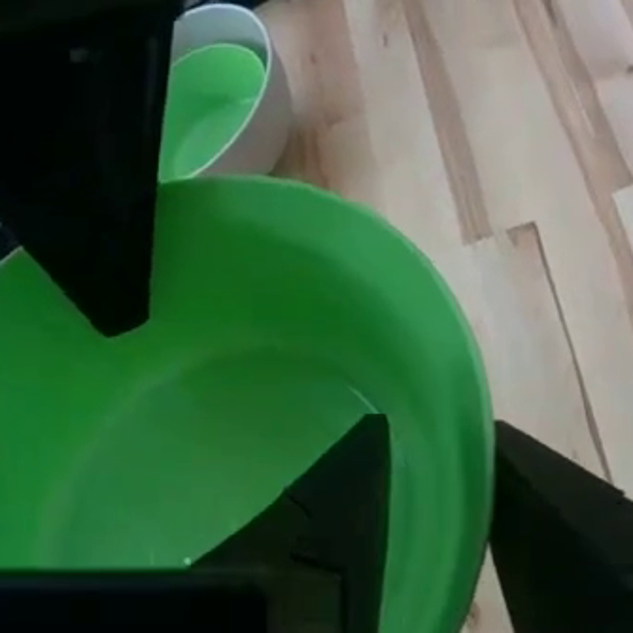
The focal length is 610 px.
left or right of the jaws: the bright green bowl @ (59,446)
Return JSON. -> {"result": "left"}
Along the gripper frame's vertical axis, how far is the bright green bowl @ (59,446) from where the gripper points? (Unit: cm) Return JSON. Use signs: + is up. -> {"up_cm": -2.1}
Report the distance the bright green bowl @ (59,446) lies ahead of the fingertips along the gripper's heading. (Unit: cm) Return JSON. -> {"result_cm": 3.4}
